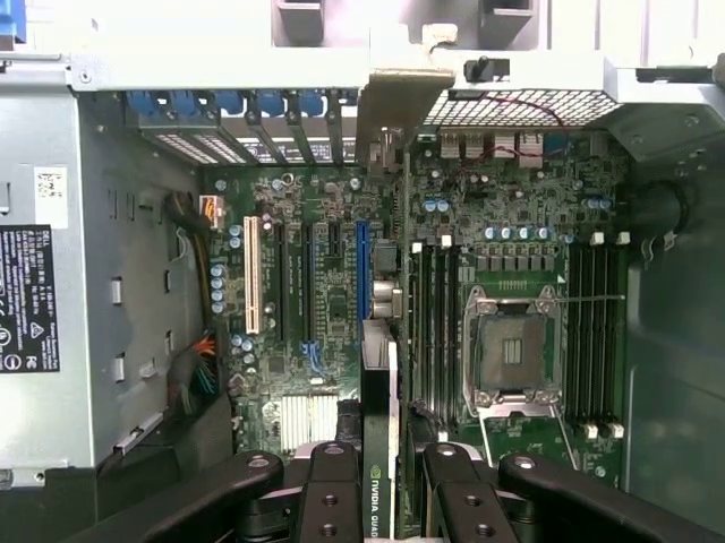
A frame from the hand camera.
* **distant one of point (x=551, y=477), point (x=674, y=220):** Point (x=674, y=220)
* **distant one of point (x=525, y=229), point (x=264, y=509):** Point (x=525, y=229)
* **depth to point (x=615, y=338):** 344 millimetres
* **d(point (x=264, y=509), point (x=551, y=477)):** 62 millimetres
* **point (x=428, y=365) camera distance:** 343 millimetres
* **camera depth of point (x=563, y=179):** 340 millimetres
